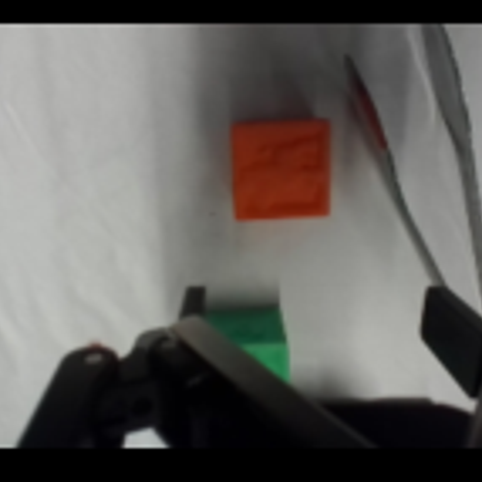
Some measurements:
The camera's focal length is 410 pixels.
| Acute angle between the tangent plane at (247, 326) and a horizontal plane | 87° |
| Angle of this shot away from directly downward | 14° |
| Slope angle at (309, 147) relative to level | 2° |
